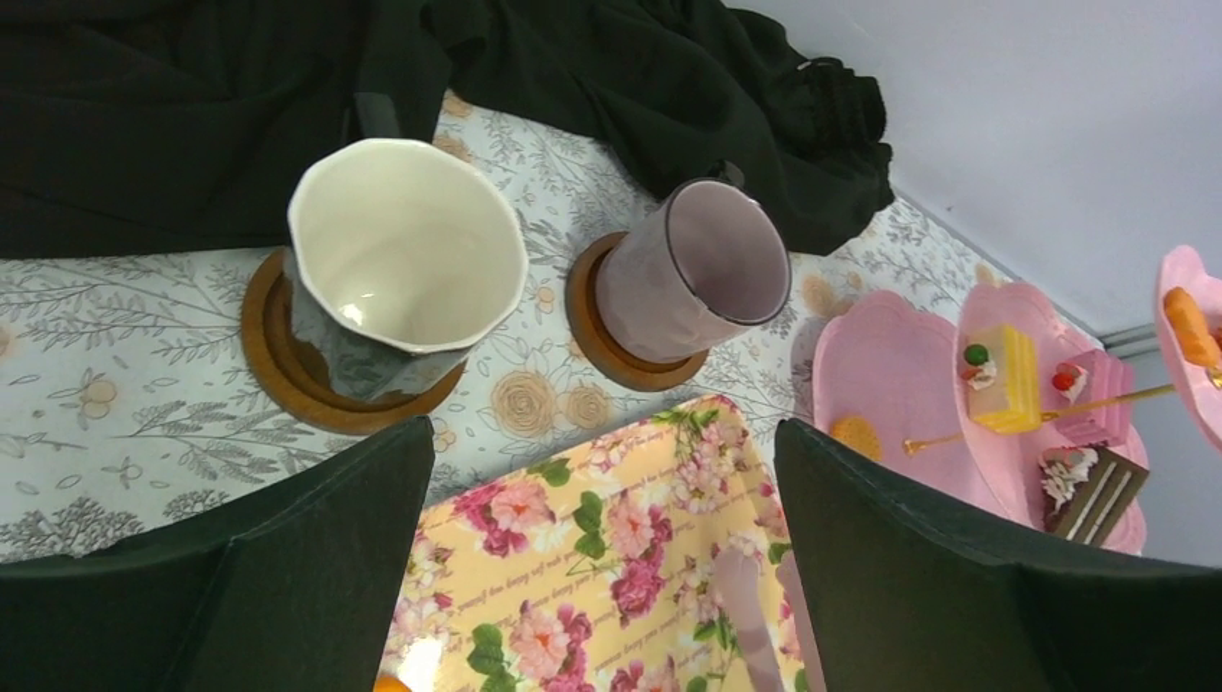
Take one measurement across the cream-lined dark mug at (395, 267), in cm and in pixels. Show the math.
True size ≈ 8.2 cm
Endpoints: (311, 168), (468, 352)
Apparent size = √((468 - 311)² + (352 - 168)²) = 242 px
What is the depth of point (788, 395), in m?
0.466
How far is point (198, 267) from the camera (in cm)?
28.9
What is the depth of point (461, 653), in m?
0.292
